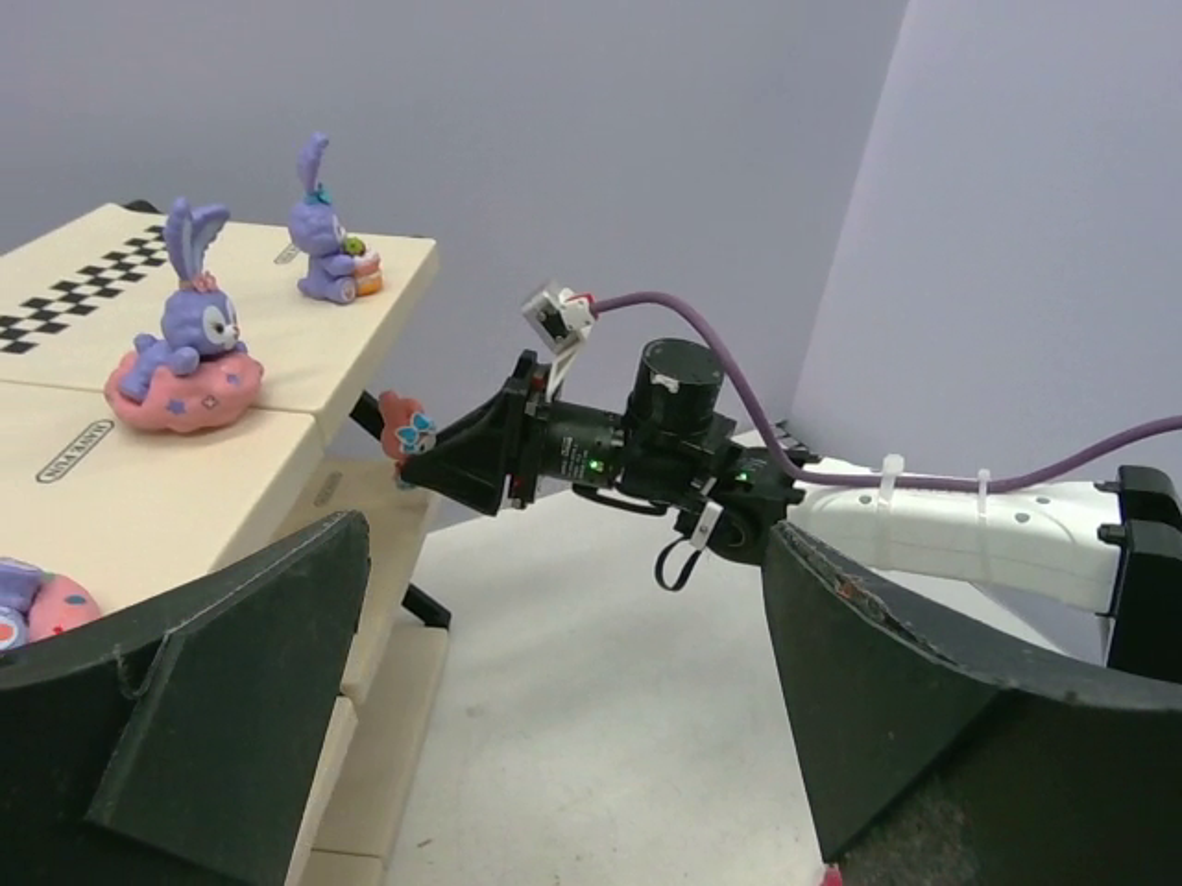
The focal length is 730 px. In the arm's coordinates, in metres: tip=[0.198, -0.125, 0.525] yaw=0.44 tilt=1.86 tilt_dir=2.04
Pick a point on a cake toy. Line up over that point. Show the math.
Cake toy: pixel (342, 268)
Spot straight below the gripper: (541, 744)
Offset right in the picture ≈ -0.123 m
Offset up in the picture ≈ 0.250 m
Picture right, in the arm's axes = (cos(yaw), sin(yaw)) = (cos(0.44), sin(0.44)) = (0.905, 0.426)
Picture up, in the arm's axes = (-sin(yaw), cos(yaw)) = (-0.426, 0.905)
Move = offset right × picture right + offset up × picture up = -0.123 × (0.905, 0.426) + 0.250 × (-0.426, 0.905) = (-0.218, 0.174) m
New position = tip + move = (0.198, -0.125) + (-0.218, 0.174) = (-0.020, 0.049) m
Distance to move = √((-0.218)² + 0.174²) = 0.279 m
Lined up to begin with (within 0.02 m)? 0.279 ≥ 0.02, so no
